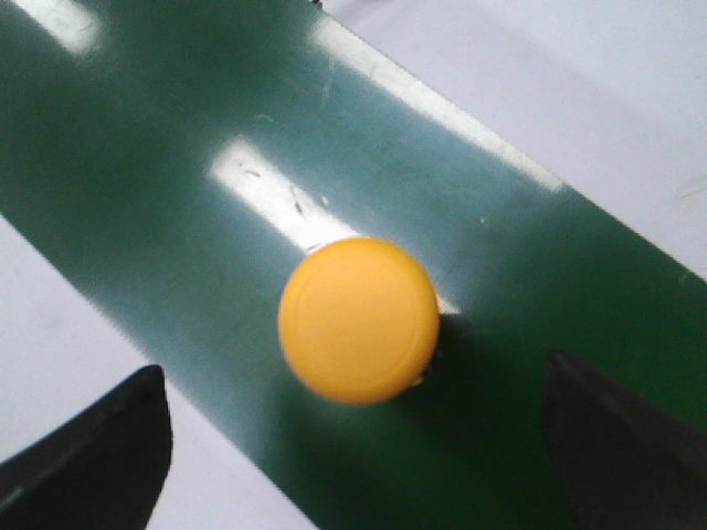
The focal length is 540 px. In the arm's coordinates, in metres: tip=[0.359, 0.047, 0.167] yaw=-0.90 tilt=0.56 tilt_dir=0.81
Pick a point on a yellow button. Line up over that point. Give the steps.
Yellow button: at (359, 318)
Spot straight below the gripper: (365, 400)
Error right in the image ≈ -0.001 m
Error up in the image ≈ 0.018 m
Image right, in the arm's axes = (cos(yaw), sin(yaw)) = (cos(-0.90), sin(-0.90)) = (0.622, -0.783)
Image up, in the arm's axes = (-sin(yaw), cos(yaw)) = (0.783, 0.622)
Move = error right * image right + error up * image up = -0.001 * (0.622, -0.783) + 0.018 * (0.783, 0.622) = (0.013, 0.012) m
Goal = tip + move = (0.359, 0.047) + (0.013, 0.012) = (0.372, 0.059) m
Length of the move = sqrt(0.013^2 + 0.012^2) = 0.018 m
Lined up before the move (within 0.02 m)? 0.018 < 0.02, so yes
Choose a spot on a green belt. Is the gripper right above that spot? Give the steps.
Green belt: at (134, 166)
Spot straight below the gripper: (365, 400)
Error right in the image ≈ -0.098 m
Error up in the image ≈ 0.088 m
Image right, in the arm's axes = (cos(yaw), sin(yaw)) = (cos(-0.90), sin(-0.90)) = (0.622, -0.783)
Image up, in the arm's axes = (-sin(yaw), cos(yaw)) = (0.783, 0.622)
Move = error right * image right + error up * image up = -0.098 * (0.622, -0.783) + 0.088 * (0.783, 0.622) = (0.008, 0.131) m
Goal = tip + move = (0.359, 0.047) + (0.008, 0.131) = (0.367, 0.178) m
Length of the move = sqrt(0.008^2 + 0.131^2) = 0.131 m
Lined up (within 0.02 m)? 0.131 >= 0.02, so no
